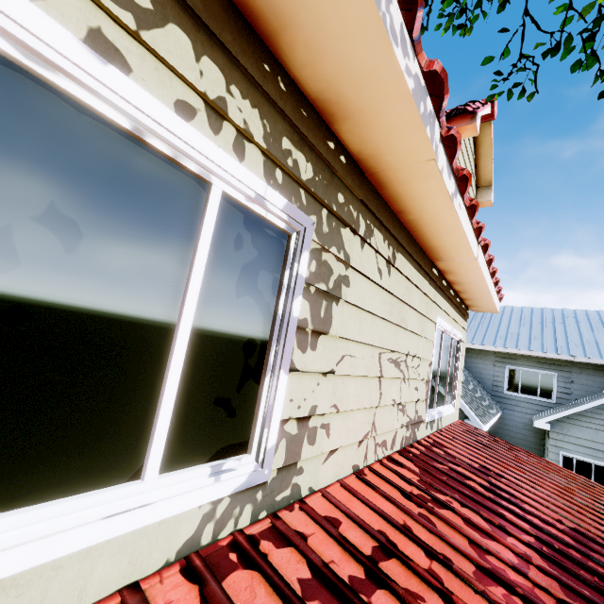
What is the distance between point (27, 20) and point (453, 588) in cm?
266

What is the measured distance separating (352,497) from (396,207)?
2.24 metres

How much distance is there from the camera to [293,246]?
1.65 meters

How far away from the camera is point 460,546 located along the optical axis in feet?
5.99

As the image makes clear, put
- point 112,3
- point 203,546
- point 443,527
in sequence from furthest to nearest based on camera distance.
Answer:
point 443,527 > point 203,546 > point 112,3

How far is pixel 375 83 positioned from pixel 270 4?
1.85 feet

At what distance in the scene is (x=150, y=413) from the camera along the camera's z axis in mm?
1094

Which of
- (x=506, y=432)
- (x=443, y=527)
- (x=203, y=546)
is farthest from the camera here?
(x=506, y=432)

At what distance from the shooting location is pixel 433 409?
4.32m

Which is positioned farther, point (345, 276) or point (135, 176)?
point (345, 276)

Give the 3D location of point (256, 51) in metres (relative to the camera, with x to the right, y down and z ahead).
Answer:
(-0.20, -1.10, 1.33)

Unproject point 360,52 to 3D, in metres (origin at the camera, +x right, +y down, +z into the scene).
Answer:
(0.26, -1.10, 1.33)

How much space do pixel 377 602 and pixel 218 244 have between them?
1.65 metres

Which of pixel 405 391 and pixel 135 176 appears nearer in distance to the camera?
pixel 135 176

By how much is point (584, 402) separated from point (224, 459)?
15.6 m

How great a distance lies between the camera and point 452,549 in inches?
70.9

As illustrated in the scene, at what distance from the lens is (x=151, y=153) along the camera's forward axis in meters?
1.05

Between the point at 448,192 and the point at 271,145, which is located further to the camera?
the point at 448,192

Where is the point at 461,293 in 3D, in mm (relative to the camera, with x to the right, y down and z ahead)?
(2659, -149, 5020)

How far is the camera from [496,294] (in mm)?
5480

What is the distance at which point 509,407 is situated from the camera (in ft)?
48.9

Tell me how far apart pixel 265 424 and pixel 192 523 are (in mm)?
481

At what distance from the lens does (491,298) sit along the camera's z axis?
5047 millimetres
